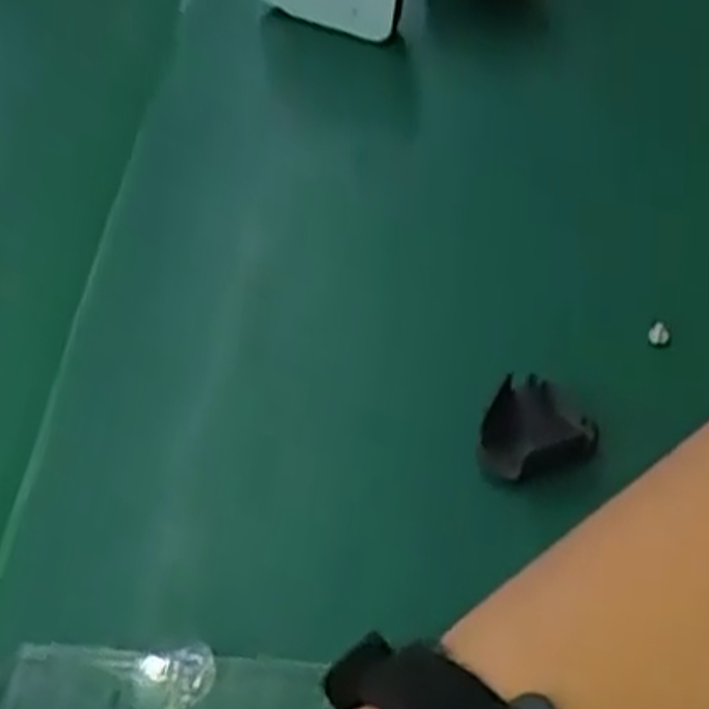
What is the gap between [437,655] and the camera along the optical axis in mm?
292

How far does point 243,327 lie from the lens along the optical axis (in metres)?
0.501

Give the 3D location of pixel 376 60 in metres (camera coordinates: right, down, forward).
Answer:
(0.010, -0.131, 0.533)

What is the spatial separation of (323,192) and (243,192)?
0.110 feet

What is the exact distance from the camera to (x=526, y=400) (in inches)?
15.87

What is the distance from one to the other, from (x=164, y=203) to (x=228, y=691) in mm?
240

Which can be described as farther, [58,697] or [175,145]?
[175,145]

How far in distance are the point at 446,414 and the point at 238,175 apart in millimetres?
136

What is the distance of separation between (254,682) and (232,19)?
307 millimetres

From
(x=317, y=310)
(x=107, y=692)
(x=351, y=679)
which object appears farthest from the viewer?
(x=317, y=310)

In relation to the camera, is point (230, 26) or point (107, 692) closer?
point (107, 692)

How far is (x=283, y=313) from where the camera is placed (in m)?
0.498

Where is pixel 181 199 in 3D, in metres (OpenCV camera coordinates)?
(-0.073, -0.065, 0.509)

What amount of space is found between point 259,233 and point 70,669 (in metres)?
0.212

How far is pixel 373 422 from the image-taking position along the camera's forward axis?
1.660ft

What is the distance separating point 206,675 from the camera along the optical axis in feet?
1.127

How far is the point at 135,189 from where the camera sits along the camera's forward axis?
51.9 centimetres

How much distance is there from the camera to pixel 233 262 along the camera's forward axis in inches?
19.79

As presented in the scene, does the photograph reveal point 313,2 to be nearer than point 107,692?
No

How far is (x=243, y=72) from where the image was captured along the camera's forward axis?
0.510 m

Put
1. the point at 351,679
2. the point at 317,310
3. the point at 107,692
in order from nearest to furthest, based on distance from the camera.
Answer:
1. the point at 351,679
2. the point at 107,692
3. the point at 317,310

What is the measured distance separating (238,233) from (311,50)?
92 millimetres

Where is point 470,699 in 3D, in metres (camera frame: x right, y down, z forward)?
(0.027, 0.081, 0.271)
